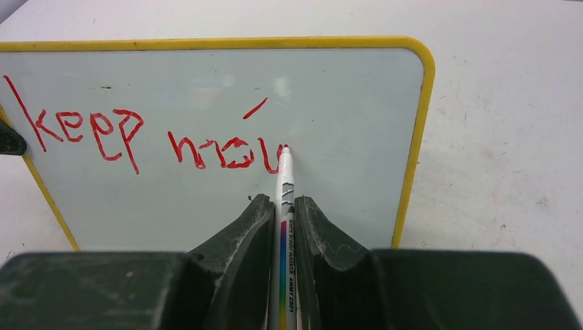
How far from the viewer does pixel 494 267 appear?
0.103ft

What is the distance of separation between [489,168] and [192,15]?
534 millimetres

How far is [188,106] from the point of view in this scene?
19.2cm

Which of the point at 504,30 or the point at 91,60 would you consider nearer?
the point at 91,60

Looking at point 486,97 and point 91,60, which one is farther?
point 486,97

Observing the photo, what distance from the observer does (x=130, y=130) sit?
8.19 inches

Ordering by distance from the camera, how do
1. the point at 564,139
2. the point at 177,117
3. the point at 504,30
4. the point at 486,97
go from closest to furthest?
the point at 177,117
the point at 564,139
the point at 486,97
the point at 504,30

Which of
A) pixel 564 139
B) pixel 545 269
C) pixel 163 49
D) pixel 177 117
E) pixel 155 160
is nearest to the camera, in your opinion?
pixel 545 269

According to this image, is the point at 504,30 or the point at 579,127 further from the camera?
the point at 504,30

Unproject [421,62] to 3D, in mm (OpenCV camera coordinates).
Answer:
(72, -56, 162)

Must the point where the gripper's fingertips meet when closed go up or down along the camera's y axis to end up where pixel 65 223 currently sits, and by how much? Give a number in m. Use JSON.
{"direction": "down", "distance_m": 0.035}

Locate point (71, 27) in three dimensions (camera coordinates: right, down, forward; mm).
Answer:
(-411, -260, 556)

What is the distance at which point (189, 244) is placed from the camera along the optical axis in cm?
26.0

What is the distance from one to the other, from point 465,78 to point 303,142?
1.104ft

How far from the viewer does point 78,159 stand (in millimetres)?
229

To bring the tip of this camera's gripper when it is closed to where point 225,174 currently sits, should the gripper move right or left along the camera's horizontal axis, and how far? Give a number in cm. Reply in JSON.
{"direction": "left", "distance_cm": 4.4}

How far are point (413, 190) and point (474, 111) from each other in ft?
0.486

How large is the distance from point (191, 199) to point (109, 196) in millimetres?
72

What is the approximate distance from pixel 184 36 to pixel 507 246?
1.796ft

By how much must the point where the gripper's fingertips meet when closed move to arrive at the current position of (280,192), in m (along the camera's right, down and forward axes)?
(-0.002, -0.004, 0.004)

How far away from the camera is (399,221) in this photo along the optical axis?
0.215 m

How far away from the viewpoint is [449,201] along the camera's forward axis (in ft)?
1.062

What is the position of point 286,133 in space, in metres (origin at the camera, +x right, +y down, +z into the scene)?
(-0.002, -0.020, 0.193)

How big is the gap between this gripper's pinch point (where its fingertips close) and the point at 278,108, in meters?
0.064

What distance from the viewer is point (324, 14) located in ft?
1.679

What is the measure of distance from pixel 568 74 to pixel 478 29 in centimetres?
13.5

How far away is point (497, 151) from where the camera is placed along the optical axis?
13.73 inches
